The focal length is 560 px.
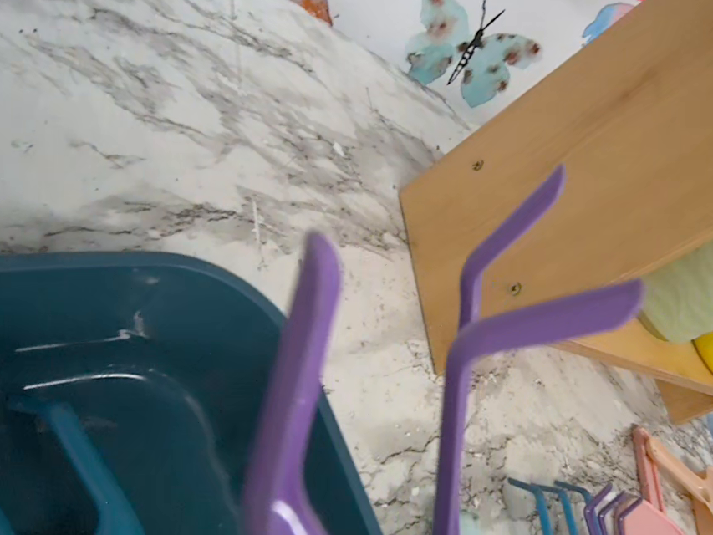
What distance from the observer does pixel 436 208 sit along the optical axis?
0.404 meters

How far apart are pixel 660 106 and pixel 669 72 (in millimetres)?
20

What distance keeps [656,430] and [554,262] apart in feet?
1.072

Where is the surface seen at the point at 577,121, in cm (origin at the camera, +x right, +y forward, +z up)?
(13.8, 33.9, 8.4)

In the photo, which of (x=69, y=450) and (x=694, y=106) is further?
(x=694, y=106)

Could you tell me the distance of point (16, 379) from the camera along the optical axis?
0.694 ft

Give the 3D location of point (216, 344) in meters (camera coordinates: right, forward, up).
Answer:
(-0.054, 0.231, -0.029)

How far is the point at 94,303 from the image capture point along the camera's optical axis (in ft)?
0.652

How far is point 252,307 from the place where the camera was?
21.6 cm

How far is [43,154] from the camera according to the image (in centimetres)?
27.2

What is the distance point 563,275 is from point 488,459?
4.97 inches

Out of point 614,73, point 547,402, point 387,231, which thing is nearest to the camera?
point 614,73

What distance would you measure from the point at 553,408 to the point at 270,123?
29.5 cm

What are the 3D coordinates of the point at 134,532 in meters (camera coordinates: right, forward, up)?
(-0.072, 0.194, -0.083)

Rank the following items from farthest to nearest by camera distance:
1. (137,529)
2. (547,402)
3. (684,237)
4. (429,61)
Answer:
1. (429,61)
2. (547,402)
3. (684,237)
4. (137,529)

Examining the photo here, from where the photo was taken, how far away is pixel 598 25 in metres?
0.574

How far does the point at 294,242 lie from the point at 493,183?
0.451 ft

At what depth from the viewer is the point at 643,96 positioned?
1.019 feet

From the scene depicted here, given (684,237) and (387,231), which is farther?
(387,231)

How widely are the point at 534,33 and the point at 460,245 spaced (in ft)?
0.998

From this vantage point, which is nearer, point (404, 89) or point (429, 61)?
point (404, 89)

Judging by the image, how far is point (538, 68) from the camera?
0.604 meters

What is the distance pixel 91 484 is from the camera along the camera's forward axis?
0.646 ft
